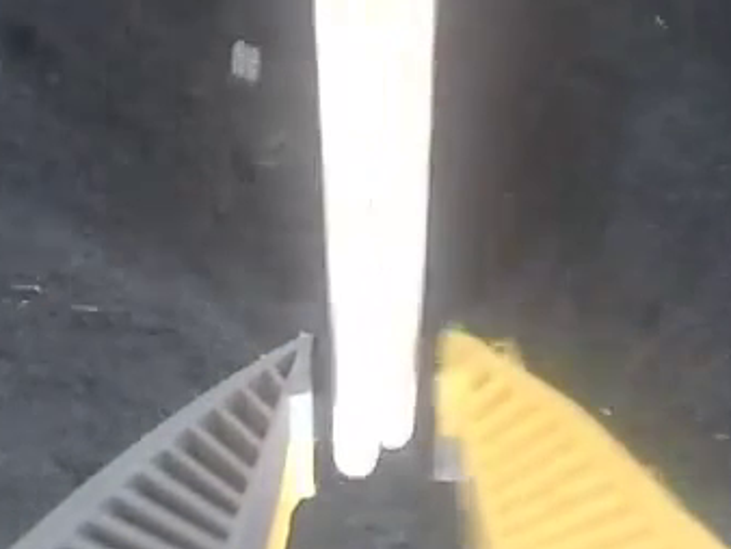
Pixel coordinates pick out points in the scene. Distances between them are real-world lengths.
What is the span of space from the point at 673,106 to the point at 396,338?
0.153 ft

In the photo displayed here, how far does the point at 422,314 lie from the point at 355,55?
38 millimetres

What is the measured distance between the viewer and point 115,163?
0.13 metres

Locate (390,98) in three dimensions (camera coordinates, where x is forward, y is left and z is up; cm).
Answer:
(11.5, -0.3, 2.1)

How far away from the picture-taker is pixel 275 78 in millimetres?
120

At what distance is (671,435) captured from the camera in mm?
145

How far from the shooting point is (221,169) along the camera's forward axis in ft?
0.41

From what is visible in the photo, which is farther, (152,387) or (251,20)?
(152,387)

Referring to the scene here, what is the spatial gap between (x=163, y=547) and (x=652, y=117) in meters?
0.08

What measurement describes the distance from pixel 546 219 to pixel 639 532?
0.159ft

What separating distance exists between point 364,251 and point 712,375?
5.5 centimetres

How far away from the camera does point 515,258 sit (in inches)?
5.19

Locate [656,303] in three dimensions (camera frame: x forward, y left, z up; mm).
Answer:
(134, -40, -4)

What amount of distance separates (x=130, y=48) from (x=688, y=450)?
0.318 feet

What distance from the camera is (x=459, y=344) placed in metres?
0.13

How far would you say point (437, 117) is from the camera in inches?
4.81

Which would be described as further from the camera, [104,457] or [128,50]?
[104,457]

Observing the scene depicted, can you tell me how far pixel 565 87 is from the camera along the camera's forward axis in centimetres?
12.0

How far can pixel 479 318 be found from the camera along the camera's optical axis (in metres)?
0.14

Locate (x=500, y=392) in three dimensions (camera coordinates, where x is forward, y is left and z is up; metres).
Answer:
(0.115, -0.016, -0.014)
